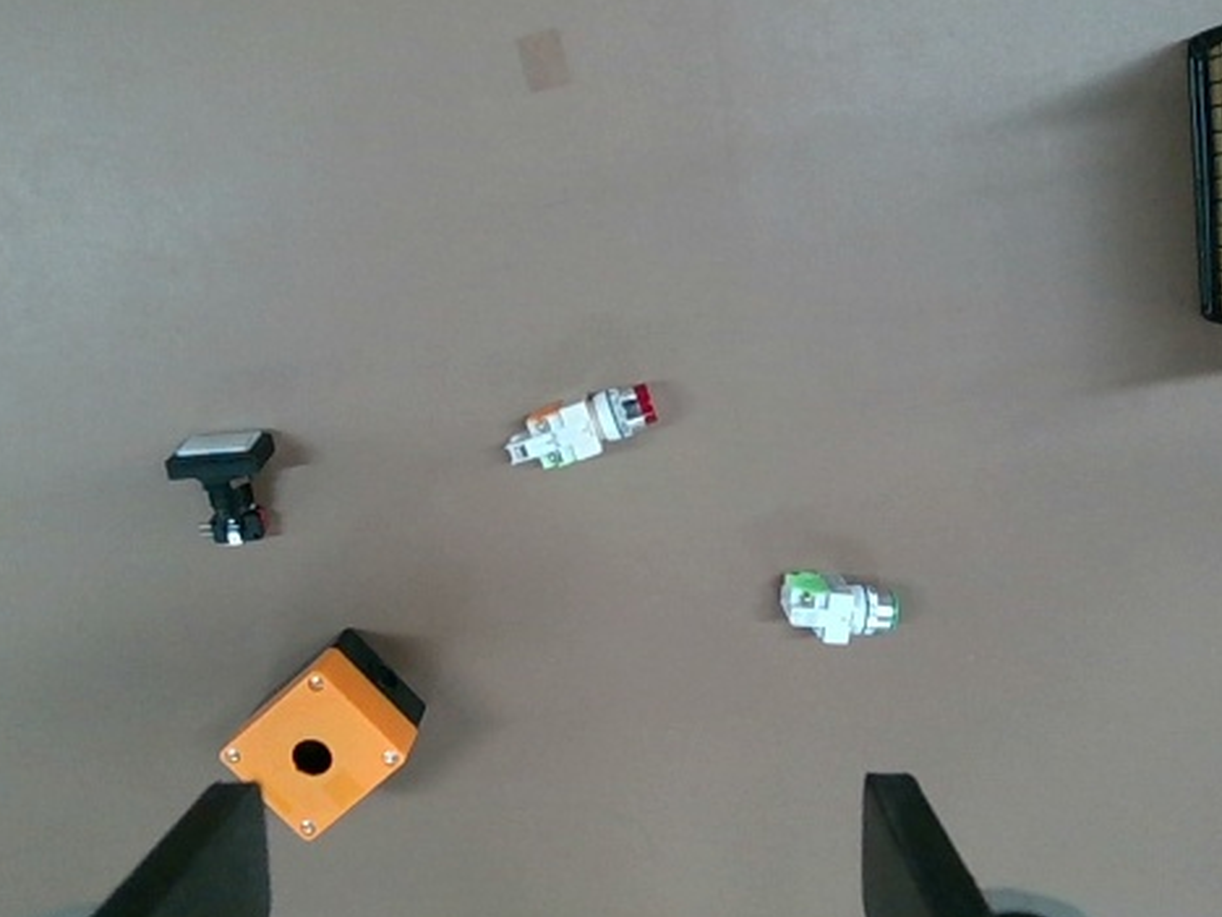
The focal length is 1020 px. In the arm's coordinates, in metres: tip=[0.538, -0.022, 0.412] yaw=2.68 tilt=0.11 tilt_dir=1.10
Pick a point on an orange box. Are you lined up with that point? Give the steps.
Orange box: at (322, 745)
Where the gripper would land: (616, 393)
Error right in the image ≈ -0.167 m
Error up in the image ≈ -0.192 m
Image right, in the arm's axes = (cos(yaw), sin(yaw)) = (cos(2.68), sin(2.68)) = (-0.895, 0.445)
Image up, in the arm's axes = (-sin(yaw), cos(yaw)) = (-0.445, -0.895)
Move = error right × image right + error up × image up = -0.167 × (-0.895, 0.445) + (-0.192) × (-0.445, -0.895) = (0.235, 0.098) m
New position = tip + move = (0.538, -0.022) + (0.235, 0.098) = (0.773, 0.076) m
Distance to move = √(0.235² + 0.098²) = 0.255 m
Lined up (within 0.02 m)? 0.255 ≥ 0.02, so no
